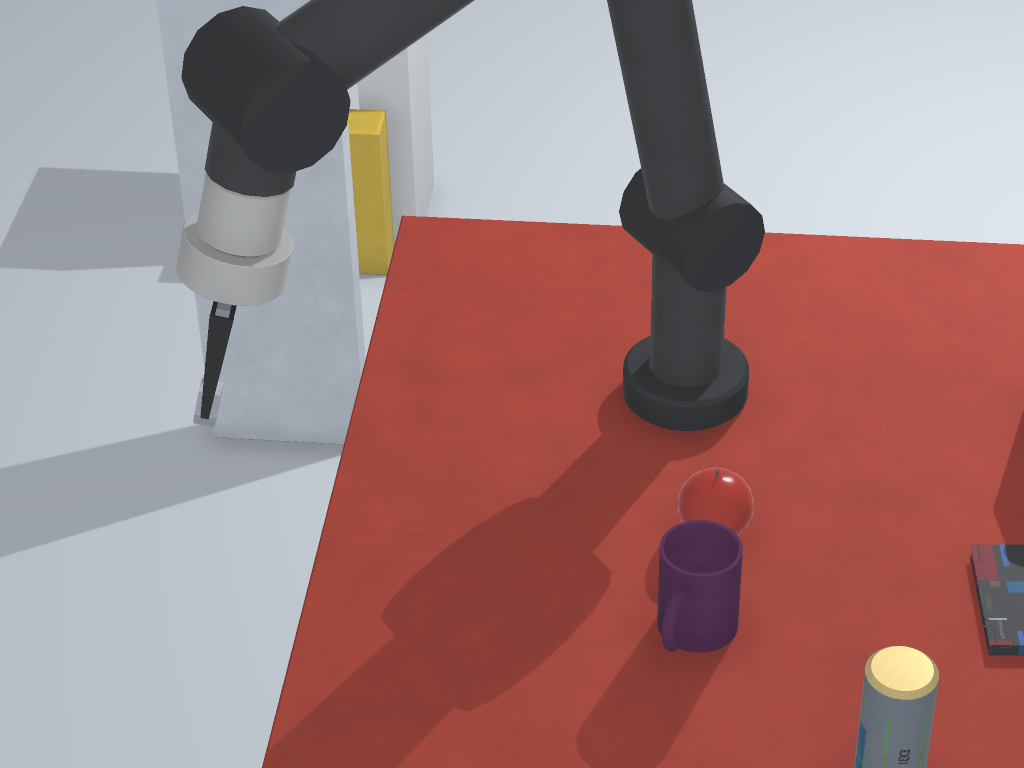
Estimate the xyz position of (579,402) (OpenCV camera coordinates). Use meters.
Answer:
(0.062, 0.017, 2.113)

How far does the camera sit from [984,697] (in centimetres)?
181.6

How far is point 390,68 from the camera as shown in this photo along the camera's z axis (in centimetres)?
317.9

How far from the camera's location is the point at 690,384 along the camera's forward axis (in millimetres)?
2070

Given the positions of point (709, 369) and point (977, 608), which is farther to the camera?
point (709, 369)

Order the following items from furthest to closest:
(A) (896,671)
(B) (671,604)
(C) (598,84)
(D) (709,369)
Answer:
(C) (598,84), (D) (709,369), (B) (671,604), (A) (896,671)

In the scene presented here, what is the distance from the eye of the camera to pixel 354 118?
10.504ft

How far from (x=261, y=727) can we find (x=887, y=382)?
0.91 m

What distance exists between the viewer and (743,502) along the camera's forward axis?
193.1 centimetres

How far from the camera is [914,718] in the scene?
1654 mm

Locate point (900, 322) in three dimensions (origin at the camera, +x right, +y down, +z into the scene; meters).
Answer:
(0.372, -0.059, 2.199)

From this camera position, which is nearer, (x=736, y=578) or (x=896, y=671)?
(x=896, y=671)

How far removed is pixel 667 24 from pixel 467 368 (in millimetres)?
467

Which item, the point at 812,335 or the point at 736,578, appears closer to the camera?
the point at 736,578

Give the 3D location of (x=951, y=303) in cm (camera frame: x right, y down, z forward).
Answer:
(42.5, -7.8, 222.1)

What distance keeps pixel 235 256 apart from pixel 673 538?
0.43 meters

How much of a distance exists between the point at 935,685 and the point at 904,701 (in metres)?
0.03

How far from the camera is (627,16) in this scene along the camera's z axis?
1809 mm

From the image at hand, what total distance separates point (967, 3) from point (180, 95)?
1.70 m

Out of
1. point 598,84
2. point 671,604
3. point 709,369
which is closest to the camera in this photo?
point 671,604

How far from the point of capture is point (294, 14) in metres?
1.65

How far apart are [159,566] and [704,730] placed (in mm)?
1217

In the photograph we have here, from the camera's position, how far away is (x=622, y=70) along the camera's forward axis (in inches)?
73.57
